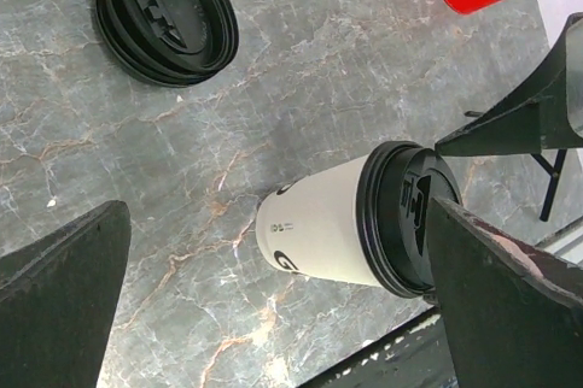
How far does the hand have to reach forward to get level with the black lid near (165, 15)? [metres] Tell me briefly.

Still 0.179 m.

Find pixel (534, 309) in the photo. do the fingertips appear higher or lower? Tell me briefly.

In the photo, the fingertips appear higher than pixel (534, 309).

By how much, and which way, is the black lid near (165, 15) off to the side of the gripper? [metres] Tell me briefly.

0.067 m to the left, approximately.

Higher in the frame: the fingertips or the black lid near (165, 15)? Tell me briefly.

The black lid near (165, 15) is higher in the frame.

